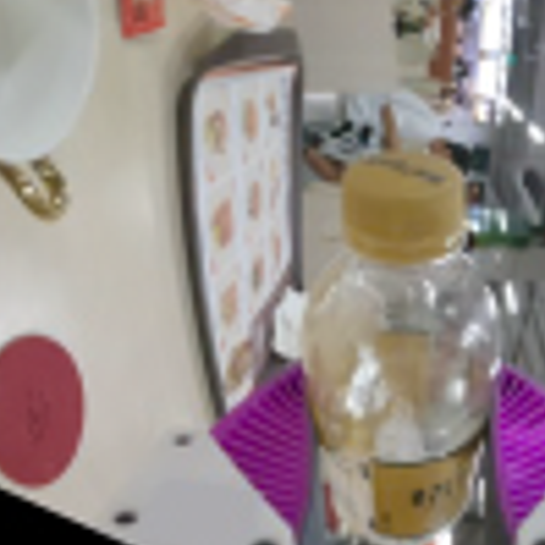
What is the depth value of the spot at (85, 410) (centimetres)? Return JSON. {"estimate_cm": 28.2}
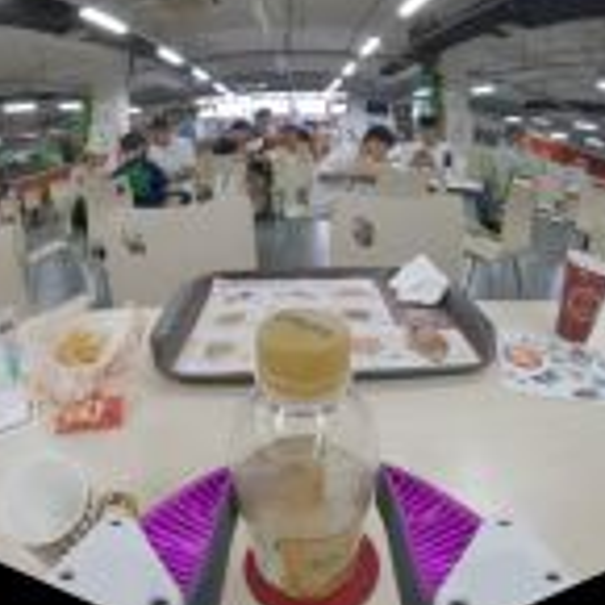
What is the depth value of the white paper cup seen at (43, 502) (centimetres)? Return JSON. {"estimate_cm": 18.9}
